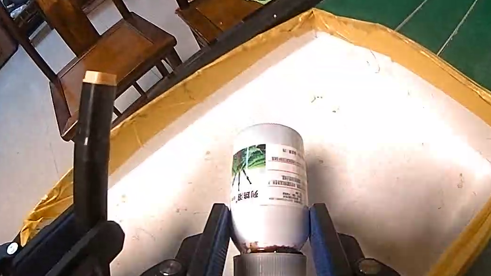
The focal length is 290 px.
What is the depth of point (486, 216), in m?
0.099
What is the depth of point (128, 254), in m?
0.160
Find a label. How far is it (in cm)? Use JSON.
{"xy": [267, 172], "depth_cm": 11.9}
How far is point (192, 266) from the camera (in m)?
0.082
